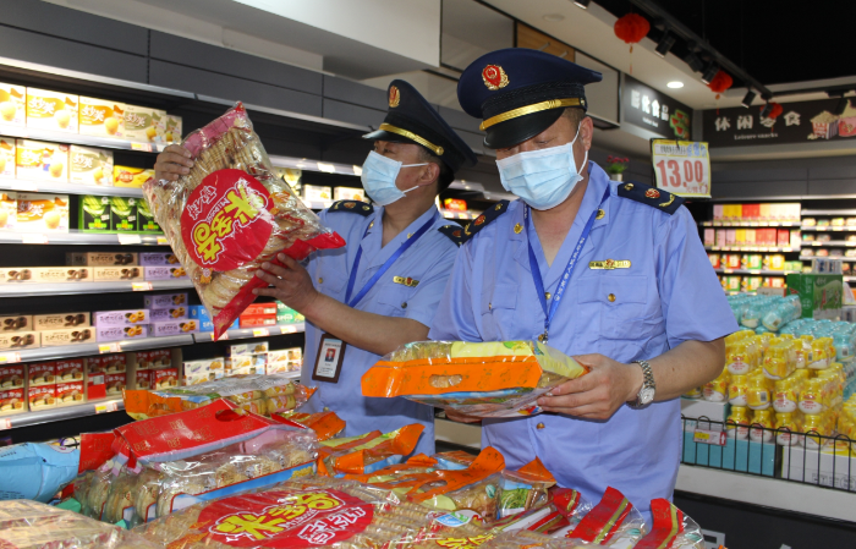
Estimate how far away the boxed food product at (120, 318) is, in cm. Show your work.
Endpoints: (93, 319), (149, 316)
True size ≈ 35.4 cm
Apparent size = √((149 - 93)² + (319 - 316)²) = 56 px
Focal length ≈ 620 px
Depth = focal length × true size / apparent size = 620 × 35.4 / 56 = 391.9 cm
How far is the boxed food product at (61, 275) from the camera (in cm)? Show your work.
Endpoints: (31, 274), (93, 274)
True size ≈ 36.0 cm
Apparent size = 93 - 31 = 62 px
Depth = focal length × true size / apparent size = 620 × 36.0 / 62 = 360.0 cm
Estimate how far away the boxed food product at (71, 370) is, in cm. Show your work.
Endpoints: (55, 370), (84, 370)
True size ≈ 17.6 cm
Apparent size = 84 - 55 = 29 px
Depth = focal length × true size / apparent size = 620 × 17.6 / 29 = 376.3 cm
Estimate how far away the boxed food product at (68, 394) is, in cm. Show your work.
Endpoints: (55, 393), (84, 393)
True size ≈ 17.7 cm
Apparent size = 84 - 55 = 29 px
Depth = focal length × true size / apparent size = 620 × 17.7 / 29 = 378.4 cm
